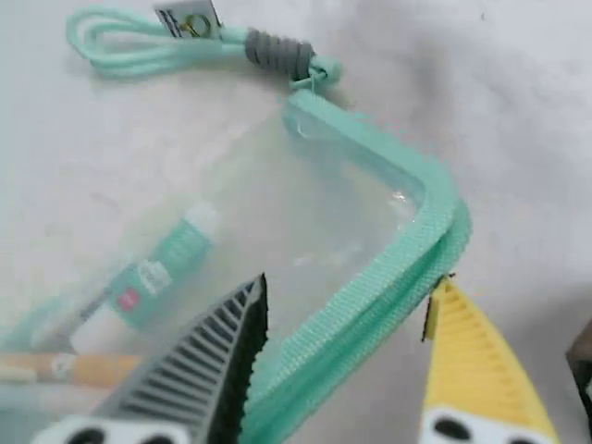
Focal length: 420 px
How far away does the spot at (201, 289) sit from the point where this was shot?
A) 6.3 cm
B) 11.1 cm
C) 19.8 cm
C) 19.8 cm

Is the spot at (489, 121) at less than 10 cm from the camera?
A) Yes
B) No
B) No

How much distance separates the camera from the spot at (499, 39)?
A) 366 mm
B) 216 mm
B) 216 mm

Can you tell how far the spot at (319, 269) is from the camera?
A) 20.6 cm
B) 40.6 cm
A) 20.6 cm

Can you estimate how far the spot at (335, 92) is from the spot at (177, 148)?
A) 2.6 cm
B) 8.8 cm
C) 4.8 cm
B) 8.8 cm

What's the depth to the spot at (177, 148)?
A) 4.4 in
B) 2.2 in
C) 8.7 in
C) 8.7 in

